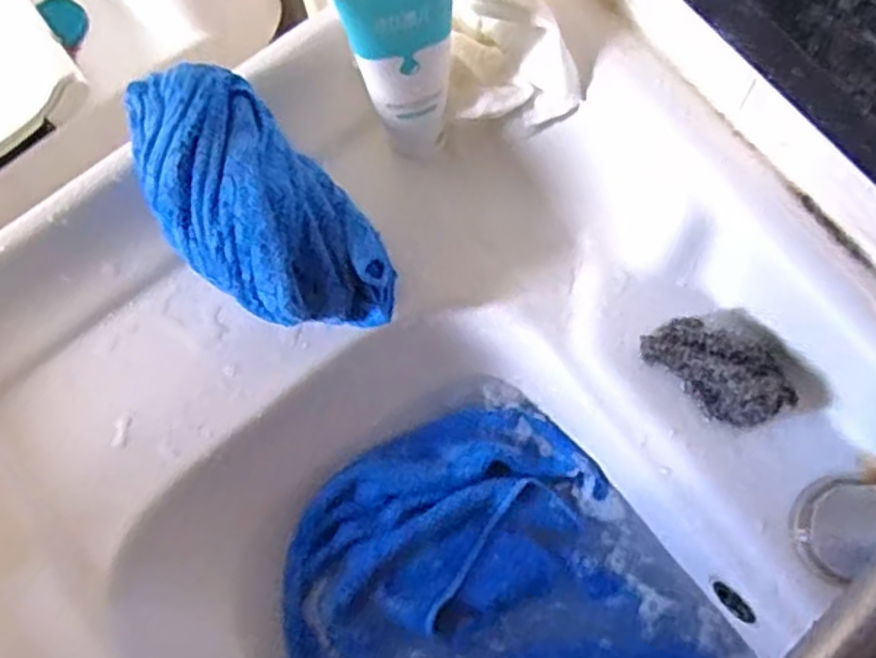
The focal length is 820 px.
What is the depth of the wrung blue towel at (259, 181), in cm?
43.6
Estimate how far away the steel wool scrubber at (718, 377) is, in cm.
43.4
